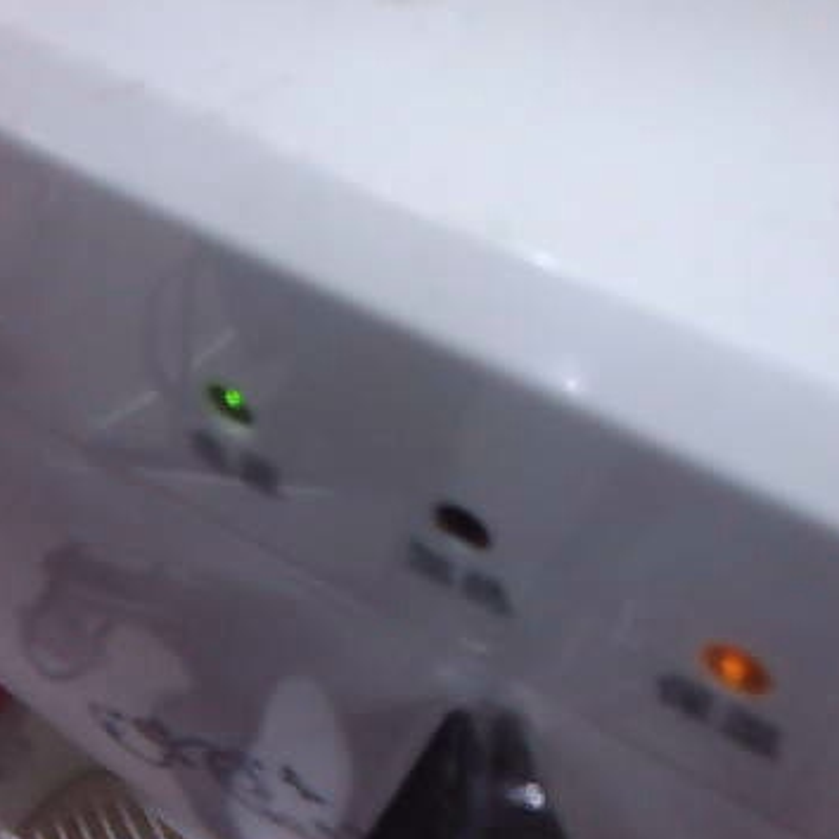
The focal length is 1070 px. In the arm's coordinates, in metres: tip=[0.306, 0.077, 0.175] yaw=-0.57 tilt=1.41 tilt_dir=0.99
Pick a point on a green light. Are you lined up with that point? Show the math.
Green light: pixel (228, 404)
Going straight down, the gripper lands at: (473, 712)
Gap right in the image ≈ -0.023 m
Gap up in the image ≈ 0.017 m
Image right, in the arm's axes = (cos(yaw), sin(yaw)) = (cos(-0.57), sin(-0.57)) = (0.842, -0.540)
Image up, in the arm's axes = (-sin(yaw), cos(yaw)) = (0.540, 0.842)
Move = gap right × image right + gap up × image up = -0.023 × (0.842, -0.540) + 0.017 × (0.540, 0.842) = (-0.010, 0.027) m
New position = tip + move = (0.306, 0.077) + (-0.010, 0.027) = (0.296, 0.104) m
Length of the move = √((-0.010)² + 0.027²) = 0.029 m
Lined up (within 0.02 m)? 0.029 ≥ 0.02, so no
